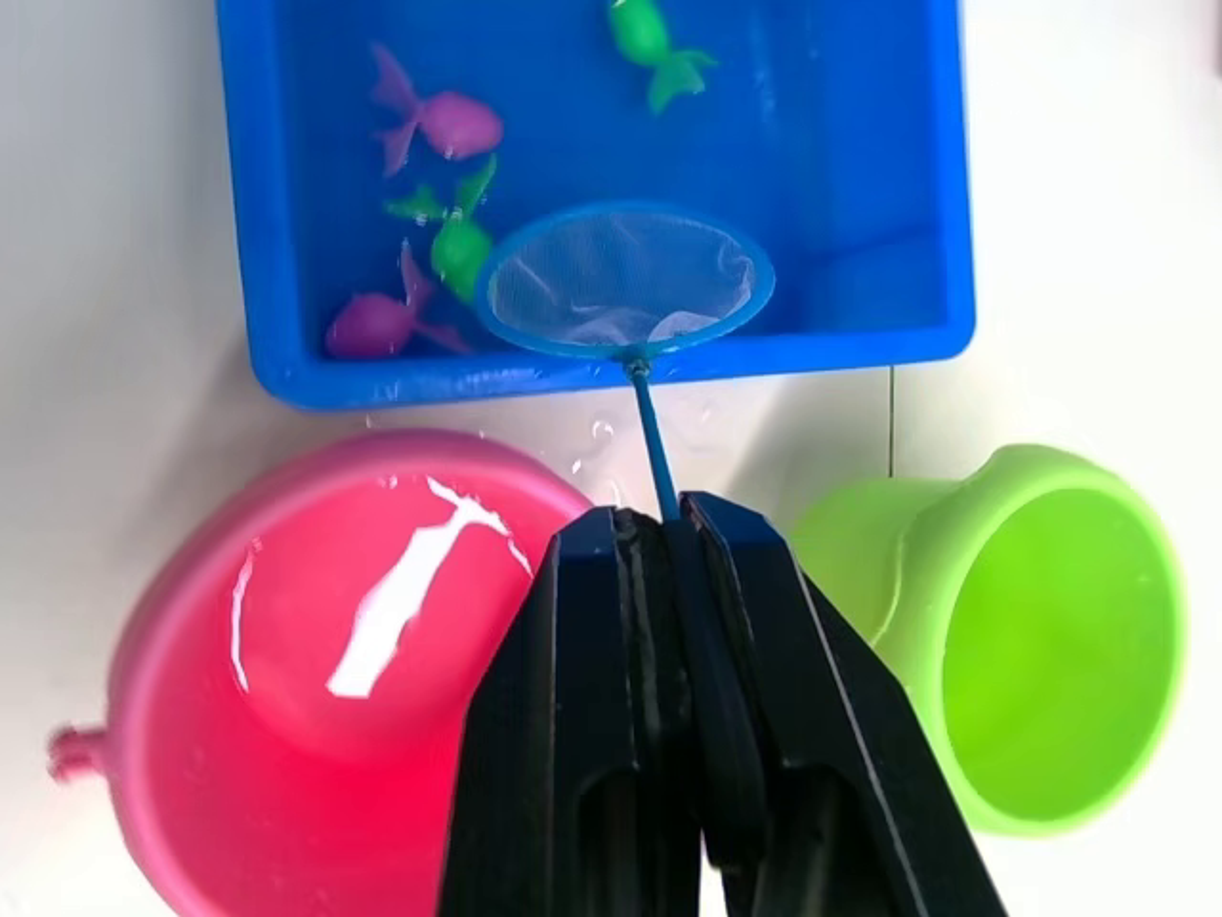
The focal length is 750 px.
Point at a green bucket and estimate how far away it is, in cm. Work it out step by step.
Position in the image: (1016, 591)
Endpoints: (941, 482), (1134, 778)
Apparent span = sqrt((1134 - 941)**2 + (778 - 482)**2) = 353 px
True span ~ 11.4 cm
Distance = focal length * true span / apparent span = 750 * 11.4 / 353 = 24.2 cm
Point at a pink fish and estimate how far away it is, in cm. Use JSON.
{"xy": [461, 125], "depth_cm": 21.3}
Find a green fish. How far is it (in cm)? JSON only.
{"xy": [638, 27], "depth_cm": 22.8}
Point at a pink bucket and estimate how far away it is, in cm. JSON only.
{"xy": [302, 658], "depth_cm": 21.7}
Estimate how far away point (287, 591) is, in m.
0.214
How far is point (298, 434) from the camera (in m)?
0.221
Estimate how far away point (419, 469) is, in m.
0.171
